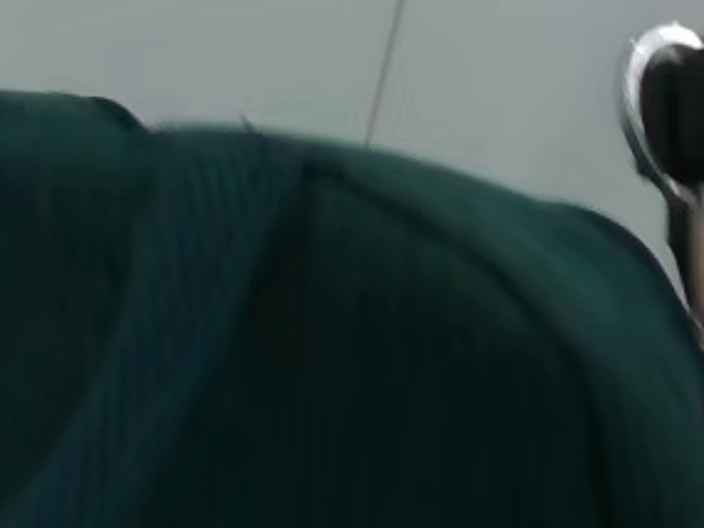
Prompt: Say the depth of pixel (286, 45). Use cm. Spell it out.
Response: Sixty centimetres.

Prompt: How far away does pixel (120, 40) sit from the point where this was shot in cm? Spell it out.
Response: Fifty-three centimetres.

Prompt: Tell me the distance from the viewpoint to pixel (187, 70). Use cm. Spell it out.
Response: Fifty-six centimetres.

Prompt: Give me the range from the camera to pixel (447, 130). Use cm. Spell it out.
Response: Seventy centimetres.

Prompt: Can you estimate how far pixel (120, 40) is from pixel (447, 130) in cm? Spell it out.
Response: Twenty-one centimetres.

Prompt: Judging from the image, how far is pixel (254, 107) from pixel (187, 70) in cm? Spell it out.
Response: Four centimetres.

Prompt: What's the depth of pixel (254, 107) in this frame in cm? Spell it out.
Response: Fifty-nine centimetres.

